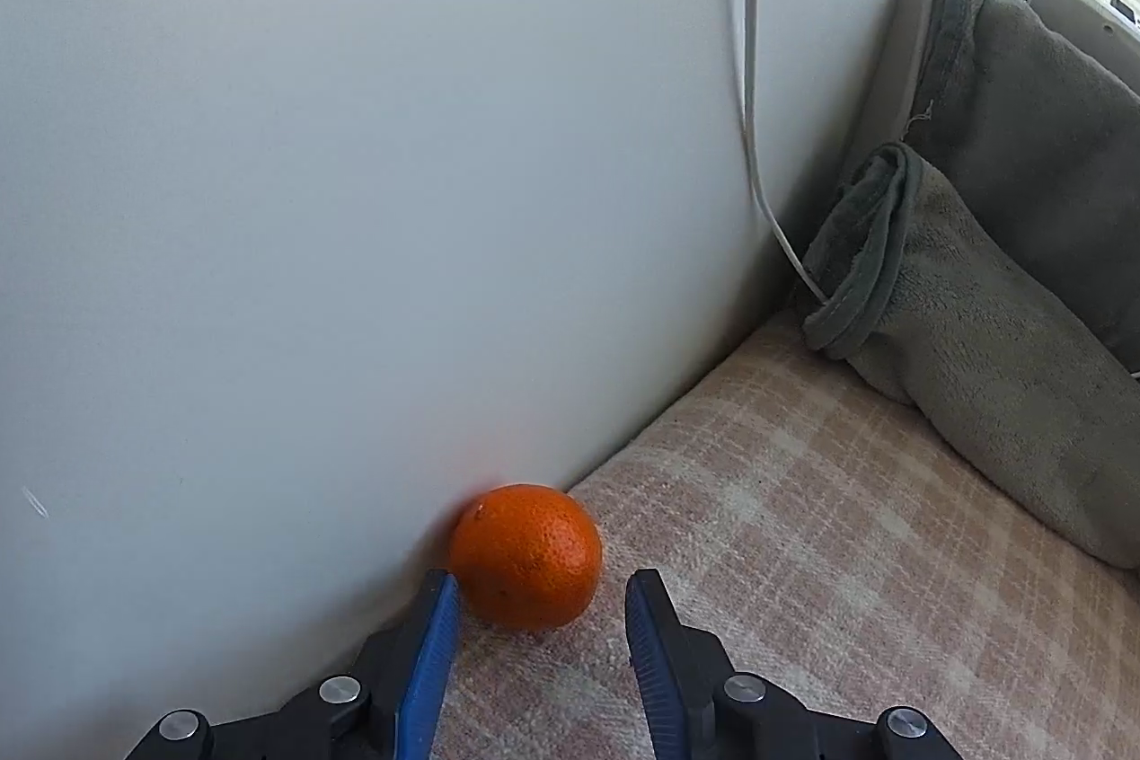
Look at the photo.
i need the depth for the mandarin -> Around 4.5 inches
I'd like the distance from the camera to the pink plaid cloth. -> Around 6.0 inches
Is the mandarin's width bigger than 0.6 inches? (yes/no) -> Yes
